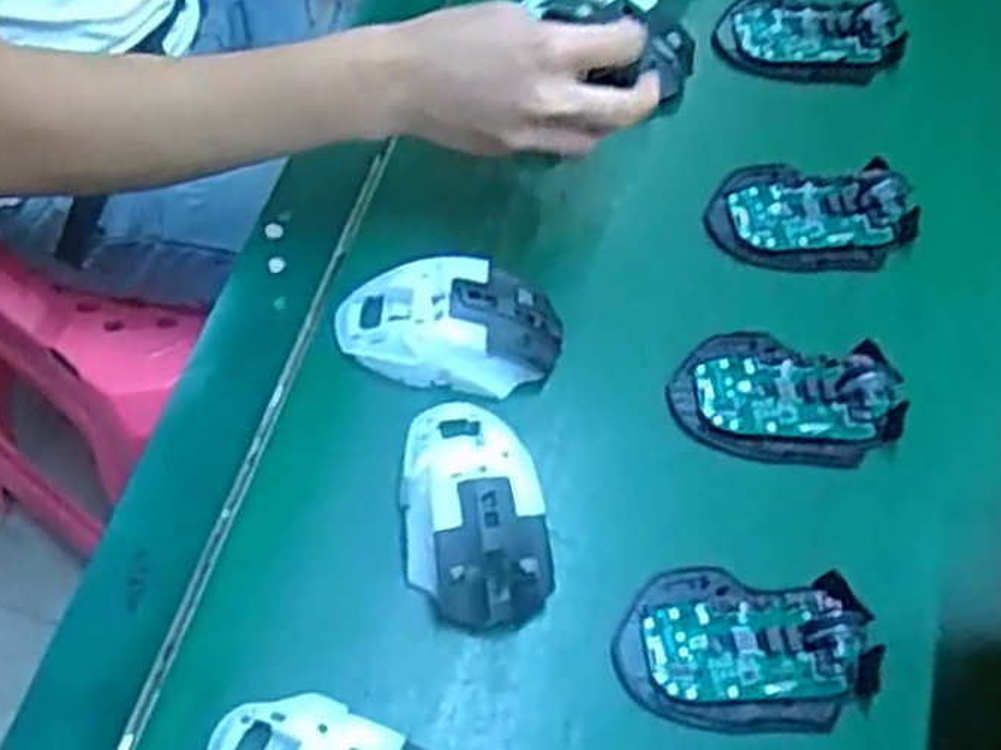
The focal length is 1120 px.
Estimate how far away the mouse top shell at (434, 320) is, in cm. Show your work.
Edge pixels: (336, 310), (562, 349)
Physical size ≈ 12.0 cm
Size in the image = √((562 - 336)² + (349 - 310)²) = 229 px
Depth = focal length · physical size / size in the image = 1120 · 12.0 / 229 = 58.7 cm
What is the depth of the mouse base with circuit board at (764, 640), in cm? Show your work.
Edge pixels: (611, 645), (883, 657)
Physical size ≈ 12.4 cm
Size in the image = √((883 - 611)² + (657 - 645)²) = 272 px
Depth = focal length · physical size / size in the image = 1120 · 12.4 / 272 = 51.1 cm
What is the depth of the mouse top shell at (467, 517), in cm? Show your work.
Edge pixels: (459, 401), (487, 633)
Physical size ≈ 11.2 cm
Size in the image = √((487 - 459)² + (633 - 401)²) = 234 px
Depth = focal length · physical size / size in the image = 1120 · 11.2 / 234 = 53.6 cm
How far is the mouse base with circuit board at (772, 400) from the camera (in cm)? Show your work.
Edge pixels: (665, 390), (908, 408)
Physical size ≈ 12.6 cm
Size in the image = √((908 - 665)² + (408 - 390)²) = 244 px
Depth = focal length · physical size / size in the image = 1120 · 12.6 / 244 = 57.8 cm
